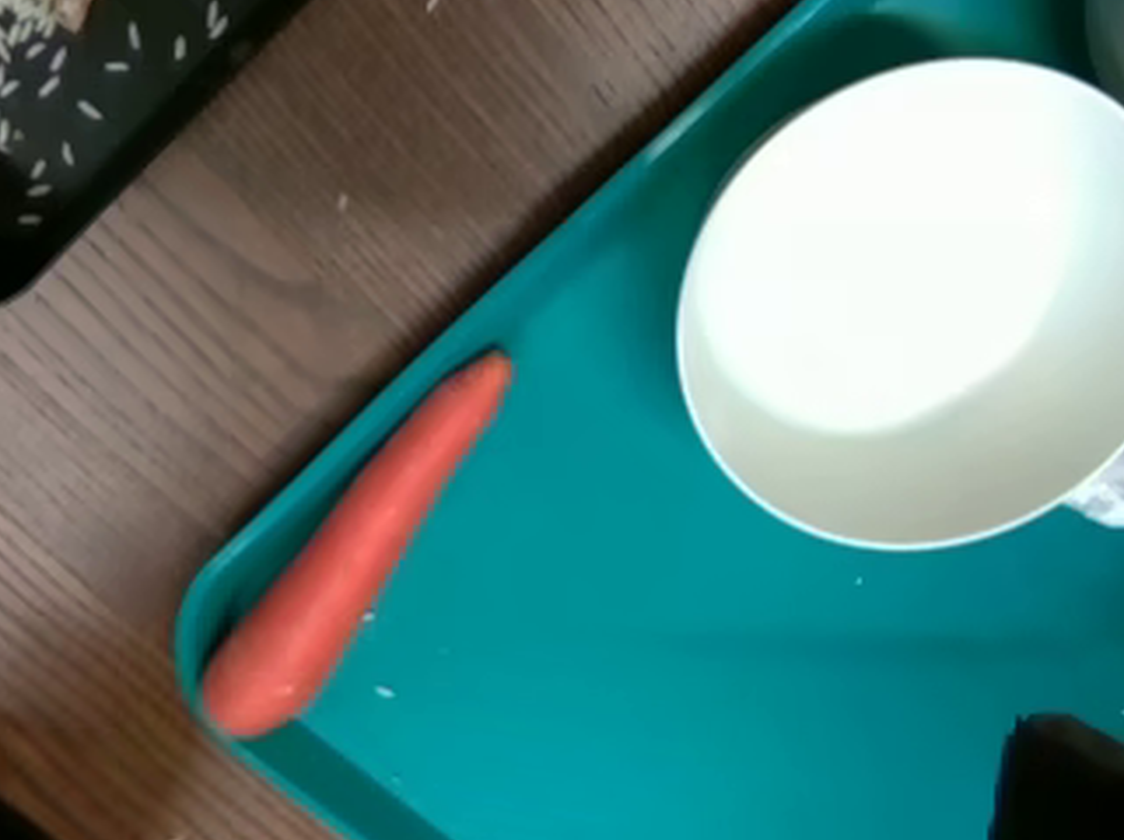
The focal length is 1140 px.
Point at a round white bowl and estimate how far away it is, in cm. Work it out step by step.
Position in the image: (943, 295)
Opposite edges: (817, 105), (1057, 505)
Apparent span = sqrt((1057 - 817)^2 + (505 - 105)^2) = 466 px
Real span: about 11.4 cm
Depth = focal length * real span / apparent span = 1140 * 11.4 / 466 = 27.9 cm
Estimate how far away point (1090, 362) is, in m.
0.28
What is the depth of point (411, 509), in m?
0.31
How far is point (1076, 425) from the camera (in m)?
0.28
